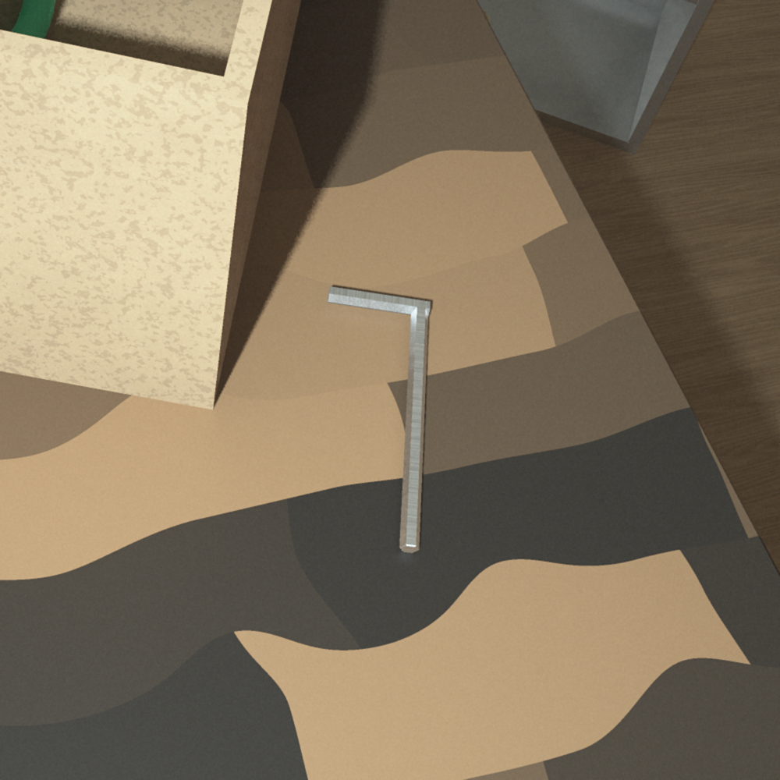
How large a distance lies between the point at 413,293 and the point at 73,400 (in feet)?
0.357

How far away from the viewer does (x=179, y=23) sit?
41.1 centimetres

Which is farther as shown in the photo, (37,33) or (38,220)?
(37,33)

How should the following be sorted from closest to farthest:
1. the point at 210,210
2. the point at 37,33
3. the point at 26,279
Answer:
the point at 210,210, the point at 26,279, the point at 37,33

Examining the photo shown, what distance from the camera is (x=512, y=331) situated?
1.217 feet

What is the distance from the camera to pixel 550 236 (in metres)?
0.395

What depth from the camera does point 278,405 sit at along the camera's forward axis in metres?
0.342

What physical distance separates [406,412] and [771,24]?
5.602 ft

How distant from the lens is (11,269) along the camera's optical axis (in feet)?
0.955

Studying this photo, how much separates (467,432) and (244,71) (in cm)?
14.2

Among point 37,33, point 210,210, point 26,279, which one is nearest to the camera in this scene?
point 210,210

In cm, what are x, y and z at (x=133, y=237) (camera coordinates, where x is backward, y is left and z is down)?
(-27.6, 5.9, -3.5)

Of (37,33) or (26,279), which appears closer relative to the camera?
(26,279)

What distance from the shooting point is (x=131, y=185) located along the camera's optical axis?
0.856ft

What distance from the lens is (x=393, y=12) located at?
43.9 cm

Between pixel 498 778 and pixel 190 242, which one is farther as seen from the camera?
pixel 498 778

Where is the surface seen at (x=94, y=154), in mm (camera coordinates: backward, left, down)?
(-254, 63, -50)

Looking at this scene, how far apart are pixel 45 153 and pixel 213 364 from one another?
81 millimetres

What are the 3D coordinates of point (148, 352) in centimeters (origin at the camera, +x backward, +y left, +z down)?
(-31.6, 6.4, -1.0)

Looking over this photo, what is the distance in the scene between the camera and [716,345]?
4.865 ft

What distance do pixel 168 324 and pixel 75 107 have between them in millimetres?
74

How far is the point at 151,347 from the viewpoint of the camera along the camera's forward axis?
0.314 meters

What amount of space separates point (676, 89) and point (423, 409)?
1502 millimetres
